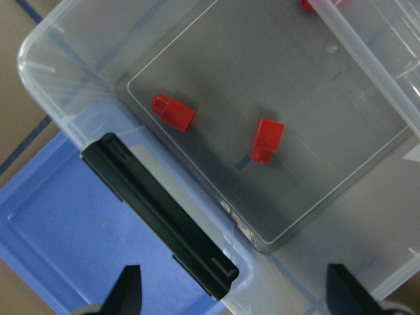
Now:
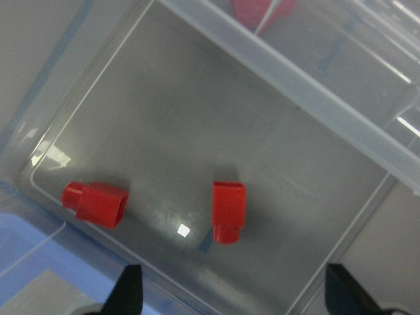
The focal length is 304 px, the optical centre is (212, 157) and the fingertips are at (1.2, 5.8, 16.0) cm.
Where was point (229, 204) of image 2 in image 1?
[270, 133]
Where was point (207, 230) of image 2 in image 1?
[245, 155]
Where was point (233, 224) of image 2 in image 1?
[269, 148]
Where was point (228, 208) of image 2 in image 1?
[269, 136]
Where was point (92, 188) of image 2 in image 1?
[175, 101]
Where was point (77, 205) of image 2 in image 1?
[162, 110]
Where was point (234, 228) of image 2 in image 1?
[269, 151]
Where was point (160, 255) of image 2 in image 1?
[207, 164]
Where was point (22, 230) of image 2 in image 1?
[119, 117]
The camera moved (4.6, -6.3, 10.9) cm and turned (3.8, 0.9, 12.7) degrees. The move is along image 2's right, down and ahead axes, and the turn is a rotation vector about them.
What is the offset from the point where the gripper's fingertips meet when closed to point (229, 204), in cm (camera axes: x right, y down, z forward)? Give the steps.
Same point in image 1: (270, 133)
Lens distortion: small
Corrected for the turn = (270, 133) rotated by (-3.8, -0.9, -12.7) degrees = (260, 142)
Shift in y = 142 - 204 = -62 px
Pixels from centre = 142 - 157 = -15 px
Depth = (focal length * move down - pixels from centre * move ahead) / shift = (304 * (-6.3) - (-15) * 10.9) / (-62) = (-1915.2 - (-163.5)) / (-62) = -1751.7 / (-62) = 28.3 cm
Right of the camera = (x - centre x) * depth / focal length = (229 - 212) * 28.3 / 304 = 1.6 cm
Down from the camera = (y - centre y) * depth / focal length = (204 - 157) * 28.3 / 304 = 4.4 cm
Offset = (right, down, depth) - fingertips = (1.6, 4.4, 28.3) - (1.2, 5.8, 16.0) = (0.4, -1.4, 12.3) cm
Is that point where the fingertips would close? no
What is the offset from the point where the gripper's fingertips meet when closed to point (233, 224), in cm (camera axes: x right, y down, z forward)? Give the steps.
Same point in image 1: (269, 148)
Lens distortion: small
Corrected for the turn = (269, 148) rotated by (-3.8, -0.9, -12.7) degrees = (263, 156)
Shift in y = 156 - 224 = -68 px
Pixels from centre = 156 - 157 = -1 px
Depth = (focal length * move down - pixels from centre * move ahead) / shift = (304 * (-6.3) - (-1) * 10.9) / (-68) = (-1915.2 - (-10.9)) / (-68) = -1904.3 / (-68) = 28.0 cm
Right of the camera = (x - centre x) * depth / focal length = (233 - 212) * 28.0 / 304 = 1.9 cm
Down from the camera = (y - centre y) * depth / focal length = (224 - 157) * 28.0 / 304 = 6.2 cm
Offset = (right, down, depth) - fingertips = (1.9, 6.2, 28.0) - (1.2, 5.8, 16.0) = (0.7, 0.4, 12.0) cm
Is that point where the fingertips would close? no
